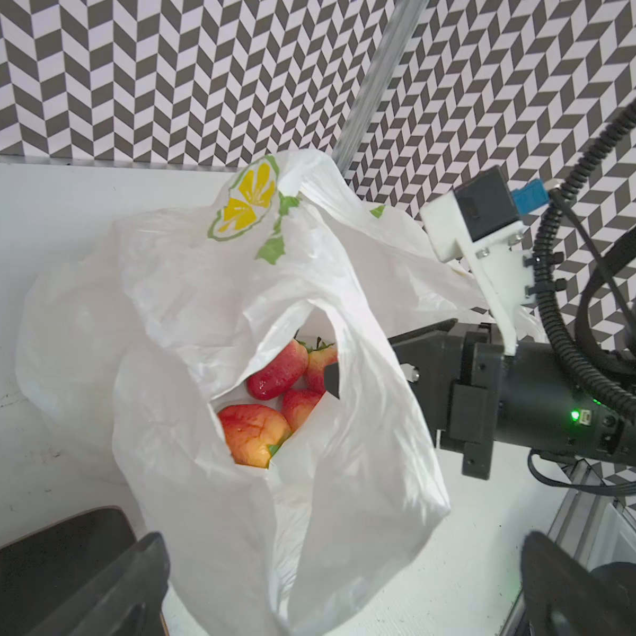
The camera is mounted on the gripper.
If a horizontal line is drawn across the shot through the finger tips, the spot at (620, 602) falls below it.
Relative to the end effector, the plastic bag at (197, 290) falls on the left.
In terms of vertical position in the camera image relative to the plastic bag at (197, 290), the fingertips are further down.
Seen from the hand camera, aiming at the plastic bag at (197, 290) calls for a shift up.
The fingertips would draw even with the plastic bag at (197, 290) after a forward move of 0.094 m.
